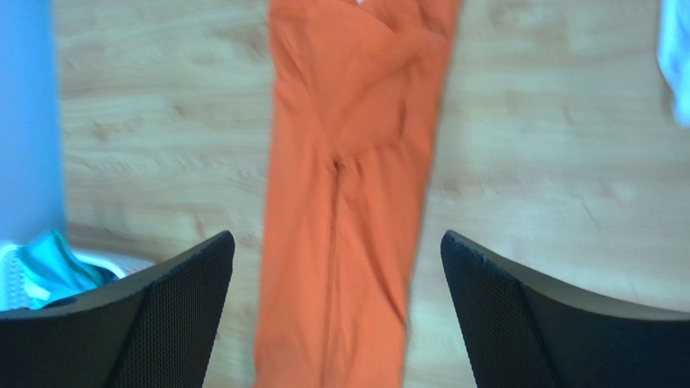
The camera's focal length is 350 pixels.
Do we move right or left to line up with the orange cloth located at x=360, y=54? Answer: right
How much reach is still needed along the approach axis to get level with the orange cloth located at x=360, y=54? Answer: approximately 316 millimeters
